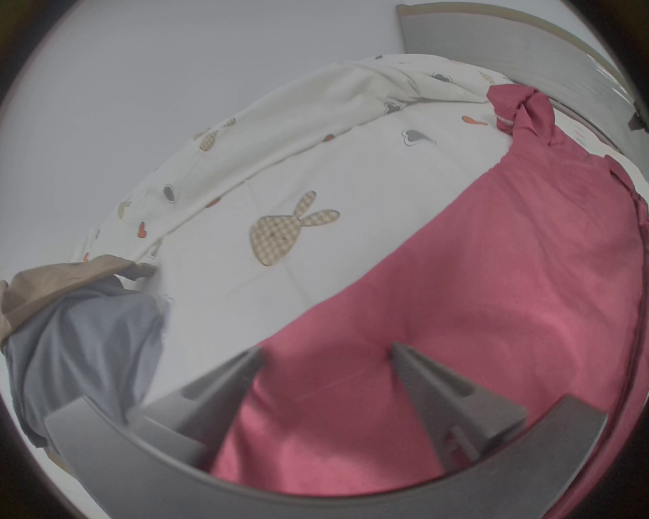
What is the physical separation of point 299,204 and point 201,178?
0.221 m

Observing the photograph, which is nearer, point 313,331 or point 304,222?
point 313,331

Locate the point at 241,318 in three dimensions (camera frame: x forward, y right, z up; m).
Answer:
(0.113, -0.059, -0.041)

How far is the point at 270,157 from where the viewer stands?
0.238 m

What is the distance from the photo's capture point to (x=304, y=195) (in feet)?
0.548

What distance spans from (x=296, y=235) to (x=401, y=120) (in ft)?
0.794

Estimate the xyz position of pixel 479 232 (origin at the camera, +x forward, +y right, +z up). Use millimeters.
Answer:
(77, 86, 15)

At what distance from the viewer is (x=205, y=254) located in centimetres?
17.0

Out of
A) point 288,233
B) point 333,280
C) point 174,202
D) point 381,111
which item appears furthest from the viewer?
point 174,202

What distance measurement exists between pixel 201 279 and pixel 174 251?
0.114m

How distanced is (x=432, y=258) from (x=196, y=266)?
212mm

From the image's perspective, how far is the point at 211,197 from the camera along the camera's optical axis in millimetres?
247

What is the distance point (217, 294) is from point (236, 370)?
0.079m

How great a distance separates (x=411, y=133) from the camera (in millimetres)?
172

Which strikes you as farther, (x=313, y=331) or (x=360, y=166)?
(x=360, y=166)

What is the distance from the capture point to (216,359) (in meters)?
0.101

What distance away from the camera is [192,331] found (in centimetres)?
12.0

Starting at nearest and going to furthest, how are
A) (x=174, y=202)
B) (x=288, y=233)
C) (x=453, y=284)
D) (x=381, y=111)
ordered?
(x=453, y=284) → (x=288, y=233) → (x=381, y=111) → (x=174, y=202)

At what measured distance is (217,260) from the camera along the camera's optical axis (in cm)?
15.7

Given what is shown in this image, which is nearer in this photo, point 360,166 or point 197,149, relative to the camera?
point 360,166

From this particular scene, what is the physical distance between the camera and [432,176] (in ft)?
0.407

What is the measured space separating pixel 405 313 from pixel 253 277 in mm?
108

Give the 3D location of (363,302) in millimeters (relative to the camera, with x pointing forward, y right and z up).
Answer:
(88, 20, -22)
